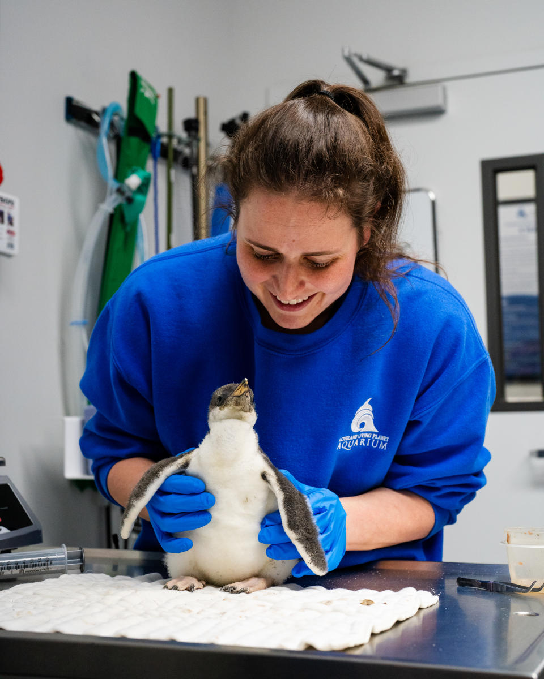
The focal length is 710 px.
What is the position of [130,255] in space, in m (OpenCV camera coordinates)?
(-0.49, -0.29, 2.46)

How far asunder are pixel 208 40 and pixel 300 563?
3003 mm

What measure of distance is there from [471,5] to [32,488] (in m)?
2.78

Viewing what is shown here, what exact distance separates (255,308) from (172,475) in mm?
378

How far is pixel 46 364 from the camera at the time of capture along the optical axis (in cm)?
225

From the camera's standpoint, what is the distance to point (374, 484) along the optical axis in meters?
1.33

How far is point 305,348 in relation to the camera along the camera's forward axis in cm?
127

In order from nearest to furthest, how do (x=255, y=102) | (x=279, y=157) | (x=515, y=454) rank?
(x=279, y=157), (x=515, y=454), (x=255, y=102)

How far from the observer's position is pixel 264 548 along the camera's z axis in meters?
1.06

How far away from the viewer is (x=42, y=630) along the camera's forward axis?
786 mm

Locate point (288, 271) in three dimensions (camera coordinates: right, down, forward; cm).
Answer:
(3, -10, 109)

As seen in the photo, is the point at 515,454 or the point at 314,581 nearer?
the point at 314,581

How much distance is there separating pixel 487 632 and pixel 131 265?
6.27ft

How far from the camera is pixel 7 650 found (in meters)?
0.76

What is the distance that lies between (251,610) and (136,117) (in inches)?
78.8

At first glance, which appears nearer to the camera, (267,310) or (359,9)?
(267,310)

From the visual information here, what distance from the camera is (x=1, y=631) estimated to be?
0.79m

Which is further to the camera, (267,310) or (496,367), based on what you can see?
(496,367)

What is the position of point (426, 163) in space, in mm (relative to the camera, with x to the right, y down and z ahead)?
(717, -817, 3314)

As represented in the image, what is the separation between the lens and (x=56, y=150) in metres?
2.30

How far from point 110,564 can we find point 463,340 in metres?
0.76

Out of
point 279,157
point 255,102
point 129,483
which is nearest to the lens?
point 279,157

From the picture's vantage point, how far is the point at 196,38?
3.35 m
